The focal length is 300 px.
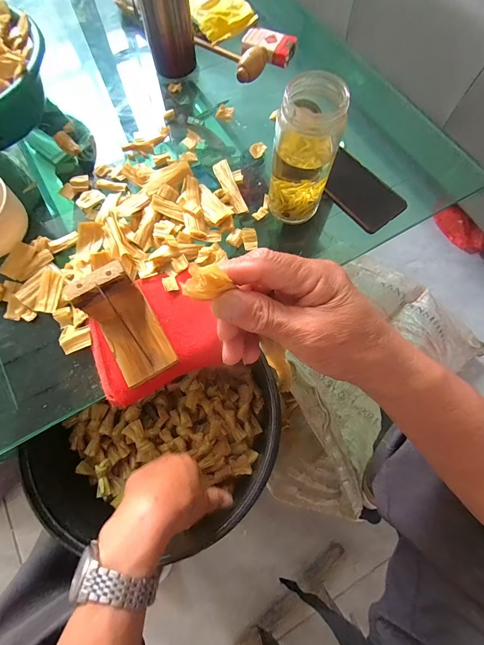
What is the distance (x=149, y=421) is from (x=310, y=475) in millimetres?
384

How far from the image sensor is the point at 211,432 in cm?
44.7

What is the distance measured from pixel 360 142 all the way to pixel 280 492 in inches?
31.16

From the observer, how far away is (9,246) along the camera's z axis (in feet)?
1.283

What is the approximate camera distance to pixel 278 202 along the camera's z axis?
15.01 inches

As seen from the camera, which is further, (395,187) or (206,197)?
(395,187)

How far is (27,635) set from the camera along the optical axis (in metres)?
0.268

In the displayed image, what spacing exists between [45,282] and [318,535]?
736mm

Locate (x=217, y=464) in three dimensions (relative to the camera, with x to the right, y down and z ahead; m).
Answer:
(-0.036, 0.206, 0.429)

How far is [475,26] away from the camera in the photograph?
0.578 metres

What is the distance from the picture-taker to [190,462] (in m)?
0.325

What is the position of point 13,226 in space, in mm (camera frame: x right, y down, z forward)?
(-299, -127, 388)

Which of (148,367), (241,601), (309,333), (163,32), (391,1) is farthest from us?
(391,1)

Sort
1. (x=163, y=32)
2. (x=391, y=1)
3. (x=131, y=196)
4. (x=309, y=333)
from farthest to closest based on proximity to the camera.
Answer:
(x=391, y=1) → (x=163, y=32) → (x=131, y=196) → (x=309, y=333)

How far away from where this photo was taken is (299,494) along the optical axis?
64.7cm

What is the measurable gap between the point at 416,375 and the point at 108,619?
0.273m

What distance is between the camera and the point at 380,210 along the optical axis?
443mm

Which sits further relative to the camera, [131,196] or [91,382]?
[131,196]

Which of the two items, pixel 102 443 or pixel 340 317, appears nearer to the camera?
pixel 340 317

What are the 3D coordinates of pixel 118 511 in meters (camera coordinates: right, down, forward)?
(-0.112, 0.172, 0.269)

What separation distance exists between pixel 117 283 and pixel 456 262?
100.8cm

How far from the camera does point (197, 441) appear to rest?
450mm

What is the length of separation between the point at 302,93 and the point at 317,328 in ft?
0.855
